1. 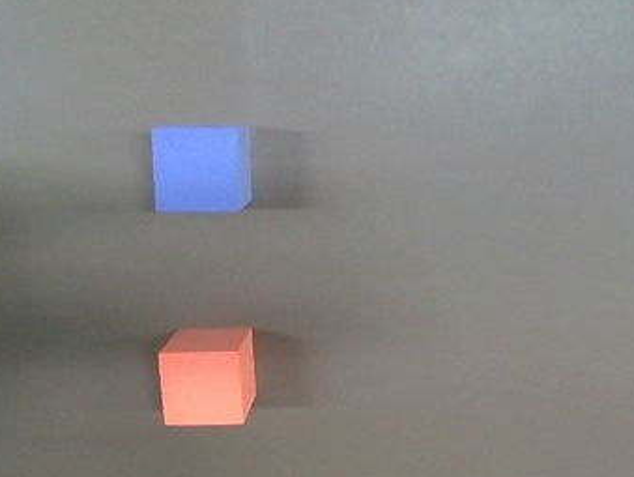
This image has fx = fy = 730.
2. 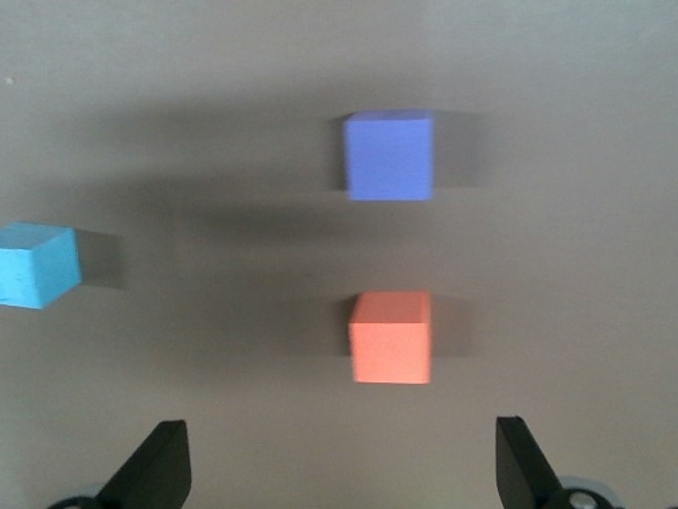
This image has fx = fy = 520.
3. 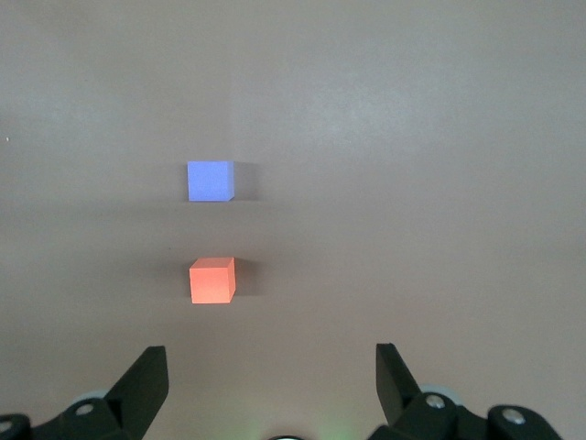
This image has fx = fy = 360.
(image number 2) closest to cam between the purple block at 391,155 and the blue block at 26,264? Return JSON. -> {"estimate": "purple block"}
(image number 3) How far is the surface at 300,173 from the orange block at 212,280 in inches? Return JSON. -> {"estimate_in": 8.8}
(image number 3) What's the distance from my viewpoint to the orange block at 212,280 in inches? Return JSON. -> {"estimate_in": 22.3}
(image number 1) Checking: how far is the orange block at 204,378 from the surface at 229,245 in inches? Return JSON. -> {"estimate_in": 4.3}
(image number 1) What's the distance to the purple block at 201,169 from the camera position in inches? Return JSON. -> {"estimate_in": 20.7}
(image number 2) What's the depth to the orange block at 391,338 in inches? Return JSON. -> {"estimate_in": 17.3}
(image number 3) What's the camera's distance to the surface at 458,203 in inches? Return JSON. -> {"estimate_in": 23.6}
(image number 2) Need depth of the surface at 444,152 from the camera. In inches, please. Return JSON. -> {"estimate_in": 16.8}
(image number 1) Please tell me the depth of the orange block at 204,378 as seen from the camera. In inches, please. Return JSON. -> {"estimate_in": 21.9}
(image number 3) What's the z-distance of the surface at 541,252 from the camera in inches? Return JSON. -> {"estimate_in": 24.3}
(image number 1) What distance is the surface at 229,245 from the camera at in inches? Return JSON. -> {"estimate_in": 23.5}
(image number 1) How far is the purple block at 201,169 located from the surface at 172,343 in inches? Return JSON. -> {"estimate_in": 5.8}
